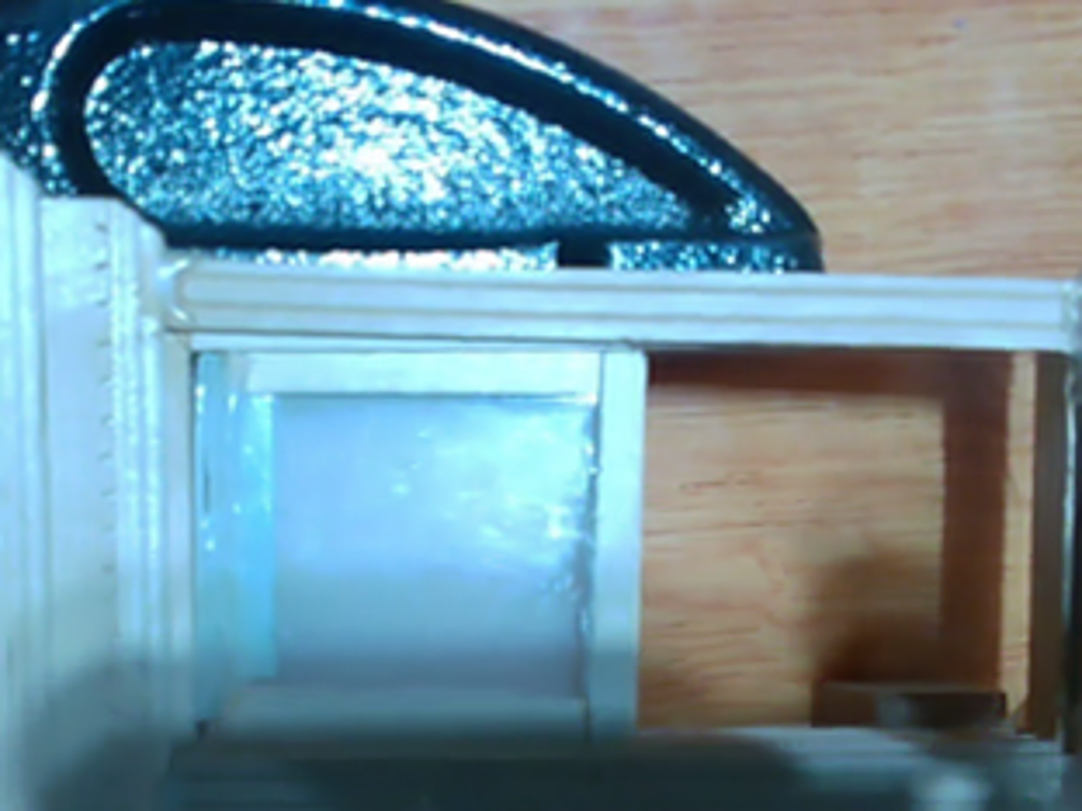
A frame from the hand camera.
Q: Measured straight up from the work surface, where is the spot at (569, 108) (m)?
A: 0.020
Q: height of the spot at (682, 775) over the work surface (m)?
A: 0.034
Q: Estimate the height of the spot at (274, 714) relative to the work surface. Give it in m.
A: 0.024
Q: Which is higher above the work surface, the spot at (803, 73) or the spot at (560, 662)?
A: spot at (560, 662)
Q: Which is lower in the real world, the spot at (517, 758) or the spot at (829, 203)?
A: spot at (829, 203)
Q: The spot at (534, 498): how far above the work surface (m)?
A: 0.025
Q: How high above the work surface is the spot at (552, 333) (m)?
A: 0.030
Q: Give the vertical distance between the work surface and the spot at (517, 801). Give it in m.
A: 0.032
